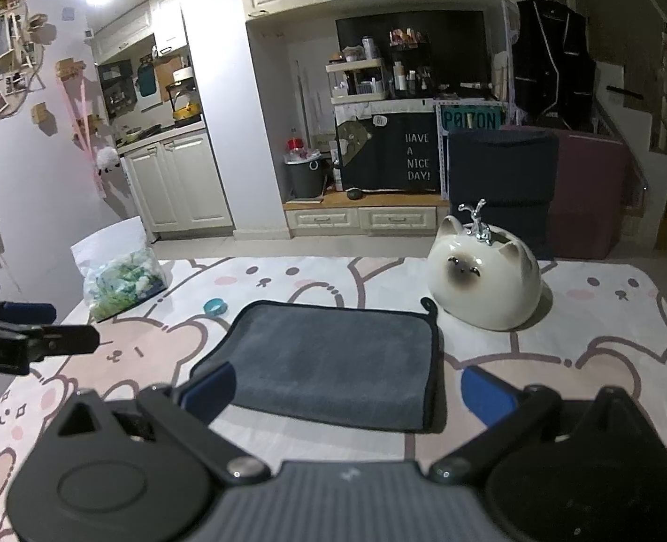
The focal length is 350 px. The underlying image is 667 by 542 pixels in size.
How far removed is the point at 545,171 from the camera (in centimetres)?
98.7

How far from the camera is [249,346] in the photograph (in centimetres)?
47.2

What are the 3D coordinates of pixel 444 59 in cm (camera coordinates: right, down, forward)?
(68.8, -136.0, 184.8)

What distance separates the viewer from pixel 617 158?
1294 mm

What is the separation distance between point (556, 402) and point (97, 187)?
133.2 cm

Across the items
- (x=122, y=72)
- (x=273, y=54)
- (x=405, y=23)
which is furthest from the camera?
(x=122, y=72)

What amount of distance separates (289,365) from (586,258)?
6.565 ft

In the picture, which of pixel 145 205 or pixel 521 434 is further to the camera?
pixel 145 205

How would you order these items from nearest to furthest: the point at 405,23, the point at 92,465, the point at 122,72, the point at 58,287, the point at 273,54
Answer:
the point at 92,465
the point at 58,287
the point at 405,23
the point at 273,54
the point at 122,72

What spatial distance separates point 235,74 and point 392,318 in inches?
79.06

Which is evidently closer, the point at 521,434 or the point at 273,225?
the point at 521,434

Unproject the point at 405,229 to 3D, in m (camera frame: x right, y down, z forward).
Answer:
(0.454, -0.266, 2.164)

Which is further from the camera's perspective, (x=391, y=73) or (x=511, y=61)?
(x=391, y=73)

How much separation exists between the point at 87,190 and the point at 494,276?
1.222 meters

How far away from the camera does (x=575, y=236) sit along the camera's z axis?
162.0cm

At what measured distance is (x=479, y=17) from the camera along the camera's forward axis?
1623mm

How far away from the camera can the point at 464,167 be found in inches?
41.58

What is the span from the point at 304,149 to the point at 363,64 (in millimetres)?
713

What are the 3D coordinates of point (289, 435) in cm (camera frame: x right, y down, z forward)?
(-5.0, 18.1, 35.4)

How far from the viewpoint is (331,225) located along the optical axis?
2313 millimetres

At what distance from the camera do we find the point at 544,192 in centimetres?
102.9

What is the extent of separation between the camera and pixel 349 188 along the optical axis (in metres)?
2.222

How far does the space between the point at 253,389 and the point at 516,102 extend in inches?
73.50
